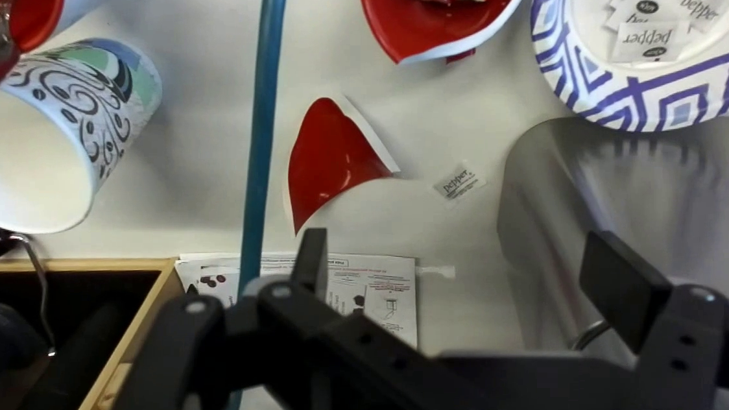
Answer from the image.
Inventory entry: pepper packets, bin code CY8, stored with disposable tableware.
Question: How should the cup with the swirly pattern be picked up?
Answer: Grip it gently around the side so its thin wall isn't crushed.

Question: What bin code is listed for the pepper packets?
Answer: The bin code listed for the pepper packets is CY8.

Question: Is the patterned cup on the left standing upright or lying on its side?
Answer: It is lying on its side.

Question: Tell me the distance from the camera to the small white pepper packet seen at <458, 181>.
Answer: 13.9 inches

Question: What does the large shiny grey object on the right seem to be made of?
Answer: Shiny metal

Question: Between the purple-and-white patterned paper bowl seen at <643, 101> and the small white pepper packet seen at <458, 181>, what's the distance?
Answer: 5.0 inches

